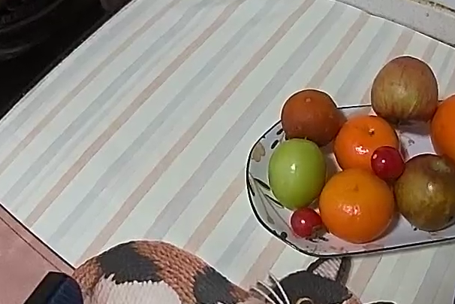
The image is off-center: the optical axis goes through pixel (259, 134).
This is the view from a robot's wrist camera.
camera frame is x right, y down, z forward. where is the green apple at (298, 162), in millimeters?
Answer: (27, 18, 395)
